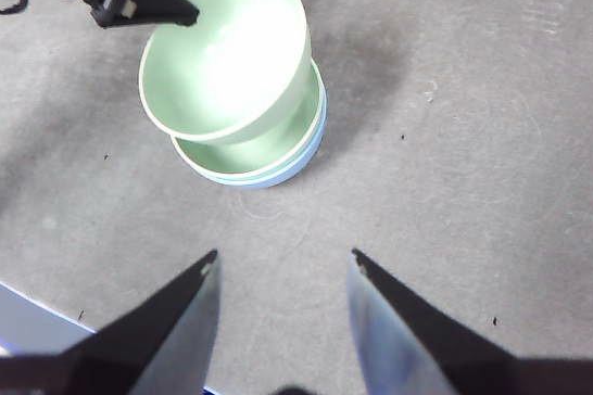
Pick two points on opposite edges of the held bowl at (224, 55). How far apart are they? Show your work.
True span ≈ 12.6 cm
Edge pixels: (142, 56), (310, 56)
Apparent span = 310 - 142 = 168 px
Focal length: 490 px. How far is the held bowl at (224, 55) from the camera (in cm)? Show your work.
Depth = focal length × true span / apparent span = 490 × 12.6 / 168 = 36.8 cm
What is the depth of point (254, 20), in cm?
38.3
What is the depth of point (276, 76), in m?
0.393
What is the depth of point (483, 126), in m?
0.415
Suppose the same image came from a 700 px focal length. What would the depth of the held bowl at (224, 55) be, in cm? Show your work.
Depth = focal length × true span / apparent span = 700 × 12.6 / 168 = 52.5 cm
